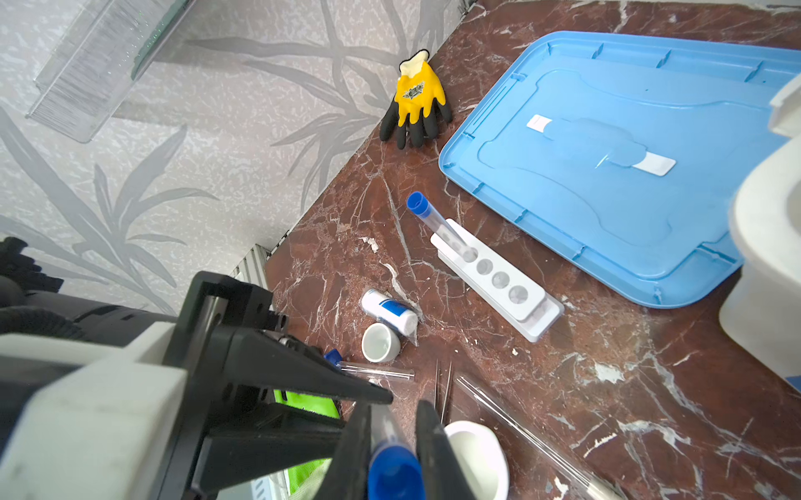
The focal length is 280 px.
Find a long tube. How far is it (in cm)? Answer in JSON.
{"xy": [577, 473], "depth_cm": 24.0}
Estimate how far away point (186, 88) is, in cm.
49.5
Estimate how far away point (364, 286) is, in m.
0.46
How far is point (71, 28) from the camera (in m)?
0.38
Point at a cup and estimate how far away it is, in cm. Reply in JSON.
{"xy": [379, 339], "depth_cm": 36.6}
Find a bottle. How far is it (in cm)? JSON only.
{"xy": [390, 311], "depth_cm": 37.0}
